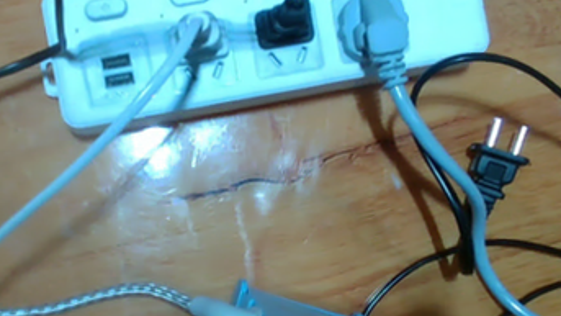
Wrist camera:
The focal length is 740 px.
How far from the camera would you say point (53,141) is? In centimetres, please. ~38.0 cm
please estimate depth for point (172,246)
In centimetres, please. ~38.3 cm
How far off is point (74,67) from whoever took this picture? In centimetres, please. ~35.8 cm
Is point (473,77) more than 96 cm from where the picture was taken? Answer yes or no. no
What is the depth value of point (272,161)? In centimetres, please. ~39.5 cm
If I drew a straight line from point (435,248) to point (74,67), how long would it be? In centimetres, please. ~20.9 cm
Camera-to-point (435,248) range? In centimetres, please. ~40.2 cm
Estimate depth: point (414,156). In centimetres, please. ~40.5 cm
